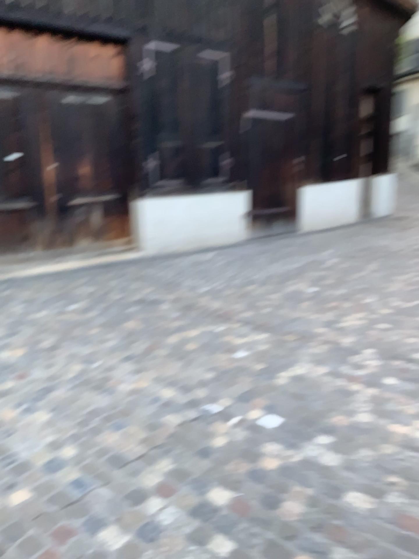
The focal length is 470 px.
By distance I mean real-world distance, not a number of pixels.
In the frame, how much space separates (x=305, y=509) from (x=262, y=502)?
0.17 m

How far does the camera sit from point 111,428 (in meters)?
2.38

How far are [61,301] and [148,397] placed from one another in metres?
2.28

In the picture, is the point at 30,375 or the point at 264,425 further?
the point at 30,375

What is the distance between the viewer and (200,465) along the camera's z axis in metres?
2.08

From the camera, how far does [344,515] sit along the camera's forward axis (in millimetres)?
1764

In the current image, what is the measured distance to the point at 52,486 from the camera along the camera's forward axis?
6.48 feet

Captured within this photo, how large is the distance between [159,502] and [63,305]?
9.58 ft

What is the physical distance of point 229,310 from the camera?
13.8 feet

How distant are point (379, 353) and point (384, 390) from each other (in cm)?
55

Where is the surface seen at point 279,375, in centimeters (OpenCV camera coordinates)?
(44, 63, 289)

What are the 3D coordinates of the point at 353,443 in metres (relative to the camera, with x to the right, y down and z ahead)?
(0.68, 0.79, 2.19)

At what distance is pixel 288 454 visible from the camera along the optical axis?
6.98 feet

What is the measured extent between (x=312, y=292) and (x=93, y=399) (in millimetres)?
2707

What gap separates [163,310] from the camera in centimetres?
425

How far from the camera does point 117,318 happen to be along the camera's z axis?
159 inches

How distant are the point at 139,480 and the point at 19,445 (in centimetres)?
68

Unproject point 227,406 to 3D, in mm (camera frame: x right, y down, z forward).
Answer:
(100, 721, 2553)

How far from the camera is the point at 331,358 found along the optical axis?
3123mm
